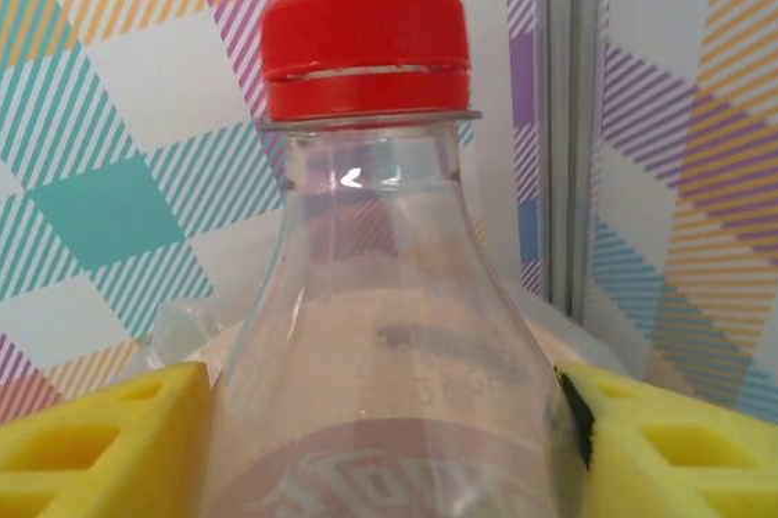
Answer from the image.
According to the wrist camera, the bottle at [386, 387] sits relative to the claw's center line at 1.5cm up.
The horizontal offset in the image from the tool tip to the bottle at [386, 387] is 0.1cm right.
